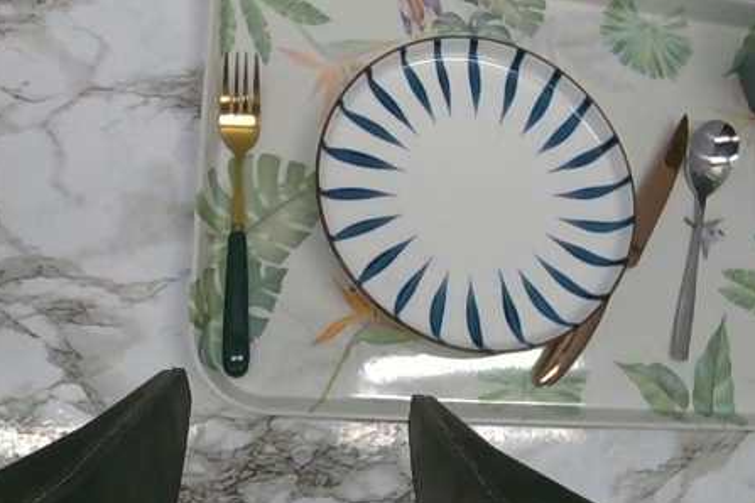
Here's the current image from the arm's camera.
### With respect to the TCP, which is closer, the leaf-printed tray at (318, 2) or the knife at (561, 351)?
The knife

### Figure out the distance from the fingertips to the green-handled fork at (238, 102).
Approximately 12 in

